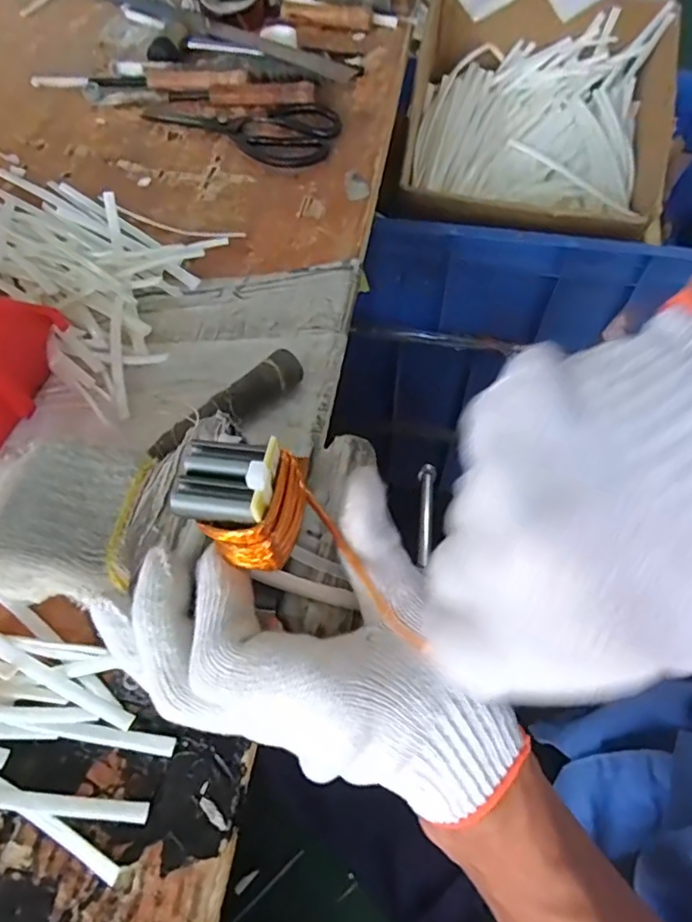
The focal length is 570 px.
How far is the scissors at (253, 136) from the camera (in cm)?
65.0
